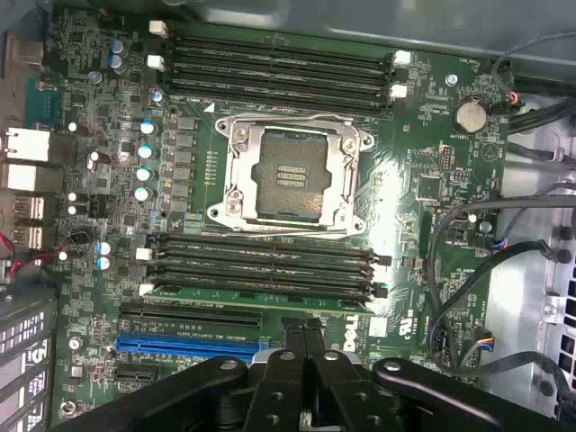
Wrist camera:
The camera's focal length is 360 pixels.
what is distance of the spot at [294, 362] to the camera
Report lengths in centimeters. Approximately 10.5 cm.
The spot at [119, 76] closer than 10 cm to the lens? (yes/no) no
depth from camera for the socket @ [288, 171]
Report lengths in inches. That's 9.2 in.
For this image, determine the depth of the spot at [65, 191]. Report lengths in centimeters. Around 22.8 cm.
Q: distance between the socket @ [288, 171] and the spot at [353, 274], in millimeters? Looks like 81 mm.
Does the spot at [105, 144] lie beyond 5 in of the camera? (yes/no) yes
